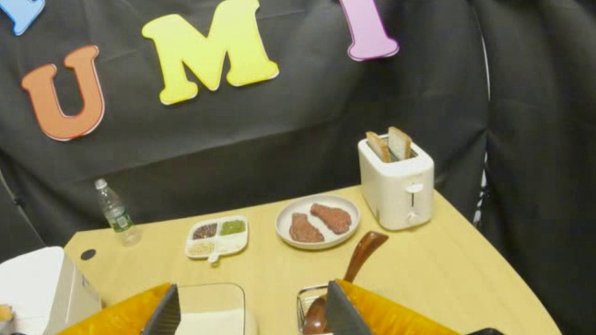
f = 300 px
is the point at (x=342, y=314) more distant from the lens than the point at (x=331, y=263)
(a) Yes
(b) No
b
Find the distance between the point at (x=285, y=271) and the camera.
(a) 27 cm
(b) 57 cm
b
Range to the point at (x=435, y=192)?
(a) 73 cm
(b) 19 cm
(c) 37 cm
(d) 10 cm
a
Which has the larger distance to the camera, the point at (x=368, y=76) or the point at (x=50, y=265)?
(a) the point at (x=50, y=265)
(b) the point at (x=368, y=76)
b
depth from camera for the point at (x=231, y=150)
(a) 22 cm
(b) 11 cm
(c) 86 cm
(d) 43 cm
c
